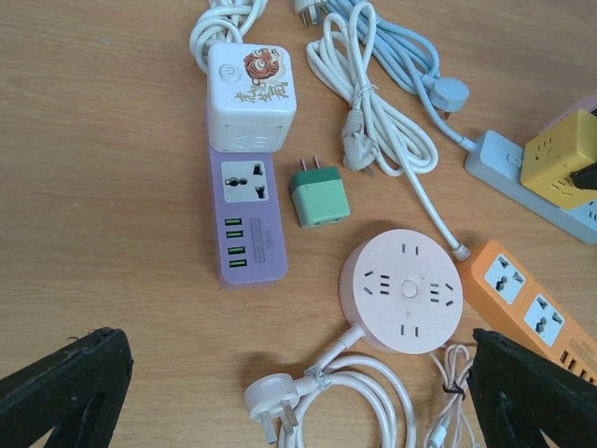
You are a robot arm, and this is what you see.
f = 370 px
the purple power strip @ column 249, row 233 physical width: 4.9 centimeters
the purple power strip @ column 249, row 233 length estimate: 10.3 centimeters
3D dist the orange power strip @ column 513, row 302 to the plug @ column 318, row 193: 19.5 centimeters
